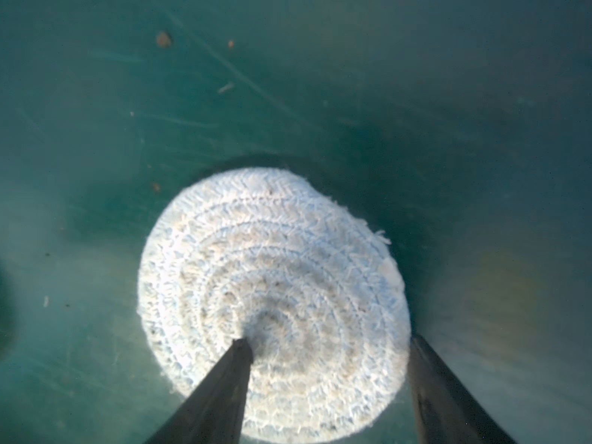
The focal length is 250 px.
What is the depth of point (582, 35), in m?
0.066
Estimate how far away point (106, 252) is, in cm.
10.4
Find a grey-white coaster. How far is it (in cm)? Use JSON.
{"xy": [272, 280], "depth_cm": 8.9}
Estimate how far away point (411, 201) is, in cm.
8.3
